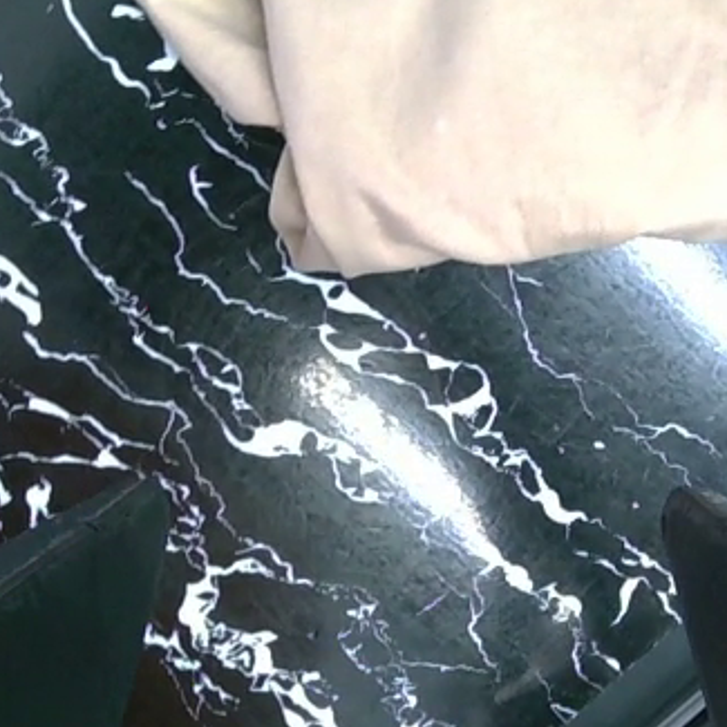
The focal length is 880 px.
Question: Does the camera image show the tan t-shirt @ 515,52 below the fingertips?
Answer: no

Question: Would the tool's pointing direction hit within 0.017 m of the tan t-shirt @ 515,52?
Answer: no

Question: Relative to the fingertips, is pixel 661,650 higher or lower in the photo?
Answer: lower

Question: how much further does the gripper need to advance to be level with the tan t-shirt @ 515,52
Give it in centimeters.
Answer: ~18.2 cm

